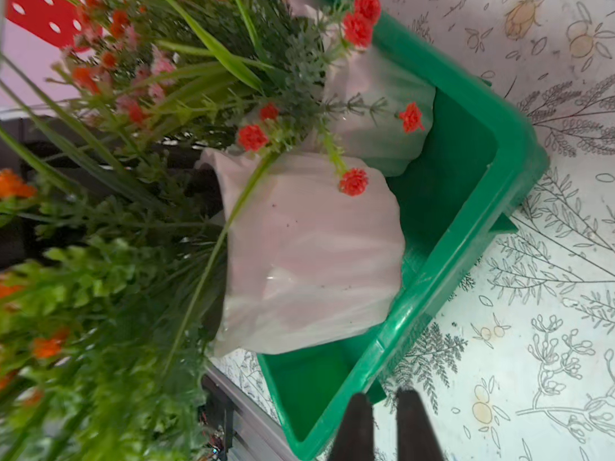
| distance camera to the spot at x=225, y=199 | 150 mm. |
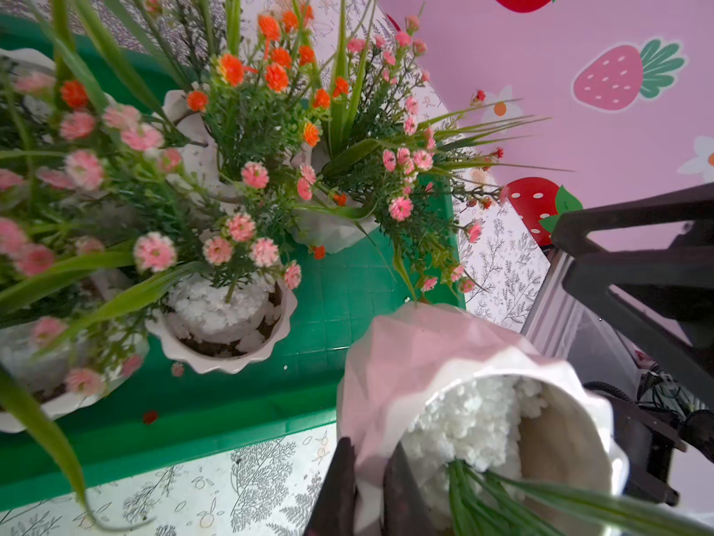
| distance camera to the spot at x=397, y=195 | 173 mm. |
